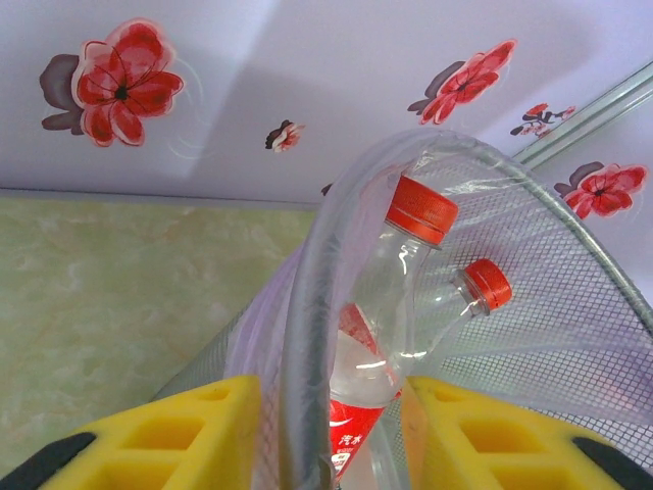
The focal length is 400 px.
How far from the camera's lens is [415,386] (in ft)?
0.27

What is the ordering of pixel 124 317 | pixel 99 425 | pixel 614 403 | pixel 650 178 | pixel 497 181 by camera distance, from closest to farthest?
pixel 99 425 < pixel 497 181 < pixel 614 403 < pixel 124 317 < pixel 650 178

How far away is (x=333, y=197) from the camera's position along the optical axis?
105 millimetres

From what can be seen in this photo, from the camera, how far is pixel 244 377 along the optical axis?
0.09 meters

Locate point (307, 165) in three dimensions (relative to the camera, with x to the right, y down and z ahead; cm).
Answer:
(-2.2, -9.1, 46.6)

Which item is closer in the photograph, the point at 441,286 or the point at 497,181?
the point at 497,181

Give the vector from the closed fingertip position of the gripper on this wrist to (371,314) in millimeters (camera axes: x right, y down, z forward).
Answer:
(17, -2, 65)

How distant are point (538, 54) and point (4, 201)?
0.52 meters

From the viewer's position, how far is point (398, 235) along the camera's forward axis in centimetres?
15.1

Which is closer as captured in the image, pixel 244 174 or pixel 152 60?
pixel 152 60

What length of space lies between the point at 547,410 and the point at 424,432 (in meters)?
0.23

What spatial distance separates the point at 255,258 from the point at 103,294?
0.15m

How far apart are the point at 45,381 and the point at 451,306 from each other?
27.8 centimetres

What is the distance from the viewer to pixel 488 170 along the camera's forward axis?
194 mm

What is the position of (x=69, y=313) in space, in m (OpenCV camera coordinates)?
(-0.196, 0.053, 0.303)

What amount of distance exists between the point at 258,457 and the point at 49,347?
10.73 inches

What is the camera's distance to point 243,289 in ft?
1.33

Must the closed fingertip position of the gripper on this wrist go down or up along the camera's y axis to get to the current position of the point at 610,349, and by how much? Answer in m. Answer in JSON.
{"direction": "down", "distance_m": 0.032}

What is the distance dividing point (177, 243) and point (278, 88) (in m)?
0.17

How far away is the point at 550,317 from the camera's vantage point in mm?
248

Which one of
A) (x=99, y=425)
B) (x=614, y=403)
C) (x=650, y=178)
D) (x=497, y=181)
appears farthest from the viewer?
(x=650, y=178)

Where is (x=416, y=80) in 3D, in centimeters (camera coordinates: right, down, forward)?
(9.0, -16.3, 39.6)

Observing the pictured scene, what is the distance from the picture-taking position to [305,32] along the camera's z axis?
0.30 m

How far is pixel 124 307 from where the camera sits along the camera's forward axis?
0.33 m

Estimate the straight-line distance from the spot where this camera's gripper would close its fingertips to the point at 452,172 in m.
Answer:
0.12

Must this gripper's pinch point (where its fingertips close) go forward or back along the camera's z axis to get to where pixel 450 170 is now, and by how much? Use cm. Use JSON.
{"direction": "forward", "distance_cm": 8.7}

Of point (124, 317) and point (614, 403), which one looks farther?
point (124, 317)
